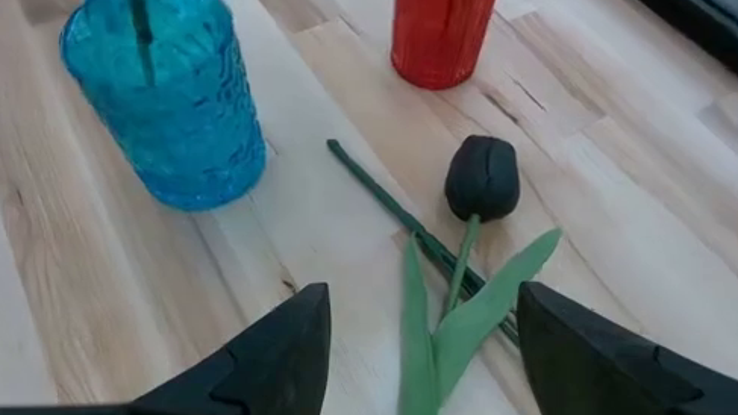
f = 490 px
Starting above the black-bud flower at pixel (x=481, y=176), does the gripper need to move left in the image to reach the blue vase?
Yes

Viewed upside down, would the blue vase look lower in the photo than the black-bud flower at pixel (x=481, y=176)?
Yes

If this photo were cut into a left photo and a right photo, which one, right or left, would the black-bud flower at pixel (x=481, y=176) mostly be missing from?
Left

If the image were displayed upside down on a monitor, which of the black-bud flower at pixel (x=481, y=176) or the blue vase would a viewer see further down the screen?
The blue vase

